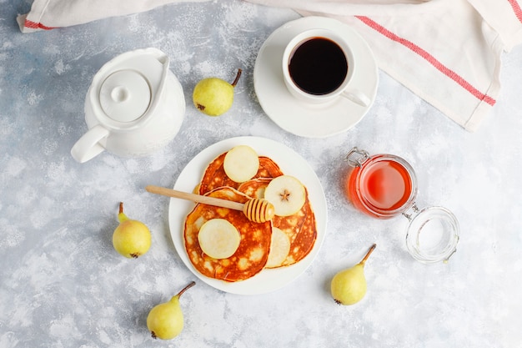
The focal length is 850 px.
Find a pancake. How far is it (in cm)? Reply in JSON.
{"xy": [247, 246], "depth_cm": 106.5}
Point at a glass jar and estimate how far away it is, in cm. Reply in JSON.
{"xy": [398, 199], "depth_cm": 108.0}
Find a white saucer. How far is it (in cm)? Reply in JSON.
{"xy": [303, 112], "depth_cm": 106.6}
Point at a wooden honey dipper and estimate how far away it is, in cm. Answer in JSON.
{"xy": [248, 209], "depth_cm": 104.4}
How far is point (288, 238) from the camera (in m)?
1.070
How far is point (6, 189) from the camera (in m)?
1.106
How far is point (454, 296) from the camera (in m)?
1.114
